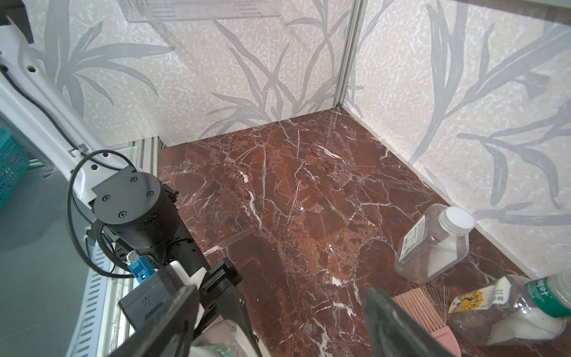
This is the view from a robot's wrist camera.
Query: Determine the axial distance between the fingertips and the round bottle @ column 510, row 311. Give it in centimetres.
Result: 10.9 cm.
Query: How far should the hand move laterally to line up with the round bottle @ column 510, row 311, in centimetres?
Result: 31.2 cm right.
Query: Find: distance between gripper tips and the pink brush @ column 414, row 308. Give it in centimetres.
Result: 40.6 cm.
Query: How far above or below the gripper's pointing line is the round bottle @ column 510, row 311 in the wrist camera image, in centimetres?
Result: 18.1 cm down.
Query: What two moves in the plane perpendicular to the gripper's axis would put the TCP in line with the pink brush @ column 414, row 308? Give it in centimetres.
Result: 24.8 cm right; 27.3 cm down.
